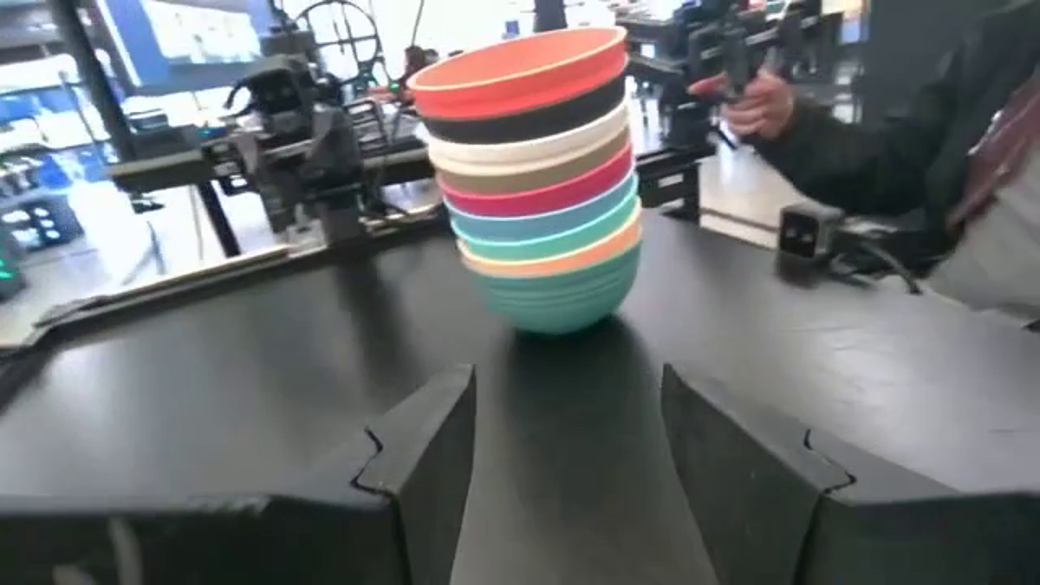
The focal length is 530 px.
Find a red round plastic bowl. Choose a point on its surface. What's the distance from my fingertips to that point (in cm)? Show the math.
Where the fingertips would meet: pixel (572, 390), depth ~ 11.0 cm
Red round plastic bowl: pixel (499, 80), depth ~ 30.3 cm
Forward = object depth - fingertip depth = 30.3 - 11.0 = 19.3 cm
Right of the fingertips ~ -2.4 cm
Down from the fingertips ~ -14.5 cm
Total distance = sqrt(forward**2 + right**2 + down**2) = sqrt(19.3**2 + (-2.4)**2 + (-14.5)**2) = 24.3 cm
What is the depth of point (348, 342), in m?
0.495
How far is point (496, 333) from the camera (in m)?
0.463
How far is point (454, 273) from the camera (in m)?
0.603
